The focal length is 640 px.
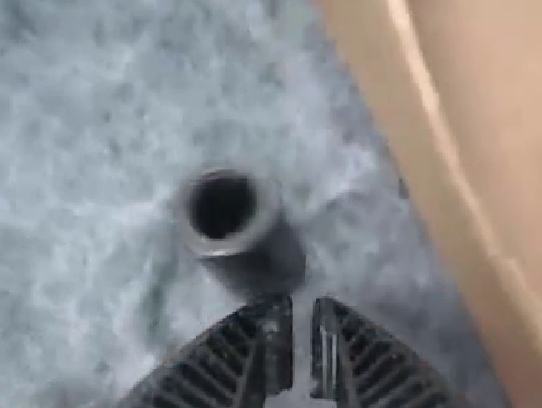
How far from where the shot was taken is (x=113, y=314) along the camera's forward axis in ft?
0.44

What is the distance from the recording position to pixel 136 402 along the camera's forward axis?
0.10 meters

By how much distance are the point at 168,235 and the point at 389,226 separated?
0.153ft

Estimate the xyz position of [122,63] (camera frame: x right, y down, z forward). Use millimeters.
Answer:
(-30, -29, 137)

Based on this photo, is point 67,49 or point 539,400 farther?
point 67,49

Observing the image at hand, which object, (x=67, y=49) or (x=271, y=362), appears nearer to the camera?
(x=271, y=362)

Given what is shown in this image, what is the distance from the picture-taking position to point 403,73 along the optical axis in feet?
0.34

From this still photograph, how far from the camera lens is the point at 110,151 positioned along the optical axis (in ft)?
0.45

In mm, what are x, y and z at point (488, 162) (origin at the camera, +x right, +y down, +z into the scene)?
(48, -9, 139)

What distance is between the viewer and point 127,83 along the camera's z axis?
0.14 metres

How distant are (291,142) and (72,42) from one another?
0.05 meters

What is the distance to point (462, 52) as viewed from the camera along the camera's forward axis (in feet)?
0.46

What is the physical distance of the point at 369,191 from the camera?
0.454 feet

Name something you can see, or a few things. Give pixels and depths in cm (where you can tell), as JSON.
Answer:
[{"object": "upright sleeve", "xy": [226, 214]}, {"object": "box", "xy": [405, 102], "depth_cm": 10.8}]

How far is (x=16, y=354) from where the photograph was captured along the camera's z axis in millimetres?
132

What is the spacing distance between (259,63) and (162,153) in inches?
1.10

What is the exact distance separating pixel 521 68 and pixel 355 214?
51 mm
